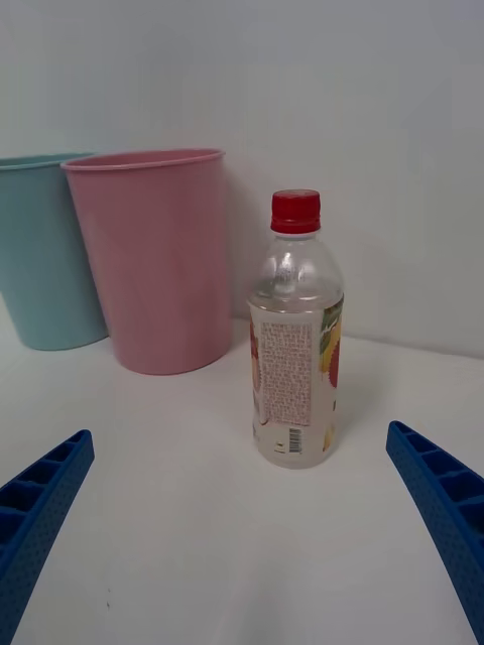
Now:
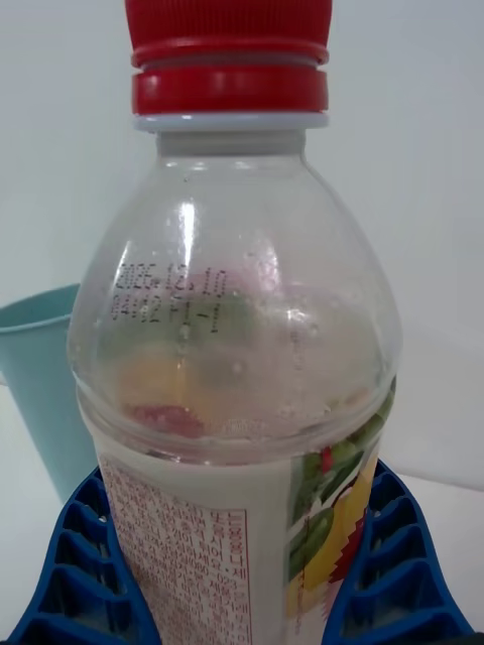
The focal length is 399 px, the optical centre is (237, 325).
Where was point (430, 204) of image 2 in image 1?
[337, 108]
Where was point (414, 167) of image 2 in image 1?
[329, 77]
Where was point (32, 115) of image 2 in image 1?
out of view
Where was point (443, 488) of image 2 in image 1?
hidden
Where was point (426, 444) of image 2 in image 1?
hidden
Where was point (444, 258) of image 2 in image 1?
[344, 153]
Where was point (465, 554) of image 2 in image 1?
hidden
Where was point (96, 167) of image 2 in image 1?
[69, 51]
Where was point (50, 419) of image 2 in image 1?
[27, 264]
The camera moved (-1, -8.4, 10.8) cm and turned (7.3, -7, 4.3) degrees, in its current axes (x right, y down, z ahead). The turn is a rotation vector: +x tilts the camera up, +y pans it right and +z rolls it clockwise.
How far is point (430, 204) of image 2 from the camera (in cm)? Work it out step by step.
In image 1: (337, 108)
Lens distortion: small
Without the rotation = (337, 108) rotated by (-7.3, 7, -4.3) degrees = (368, 155)
Parallax in x = 368 - 430 = -62 px
Pixels from centre = 368 - 237 = 131 px
Depth = (focal length * move right - pixels from centre * move ahead) / parallax = (399 * (-1) - 131 * 10.8) / (-62) = (-399 - 1414.8) / (-62) = -1813.8 / (-62) = 29.3 cm
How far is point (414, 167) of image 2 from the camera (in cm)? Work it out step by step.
In image 1: (329, 77)
Lens distortion: too large to triangulate
Depth: about 28.9 cm
